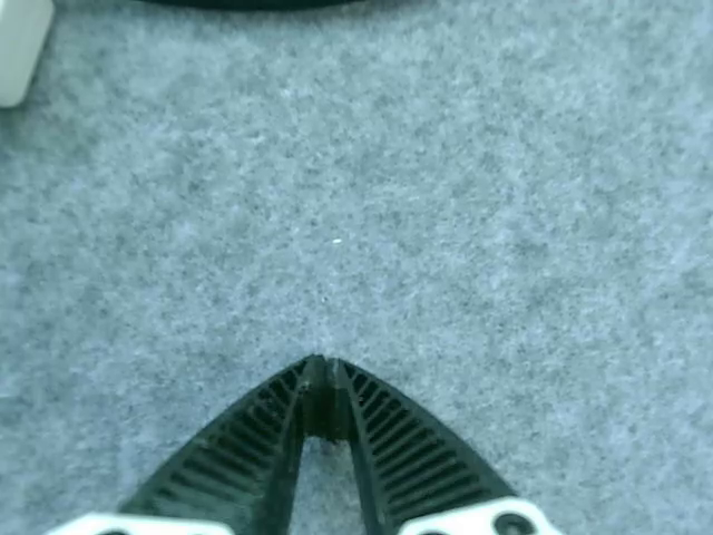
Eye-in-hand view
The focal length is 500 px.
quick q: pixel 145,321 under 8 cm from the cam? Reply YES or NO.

NO

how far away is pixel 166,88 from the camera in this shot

About 12.2 cm

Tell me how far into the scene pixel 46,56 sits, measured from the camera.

About 12.0 cm

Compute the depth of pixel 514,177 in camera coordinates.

About 13.3 cm

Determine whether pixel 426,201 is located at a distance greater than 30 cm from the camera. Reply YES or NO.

NO

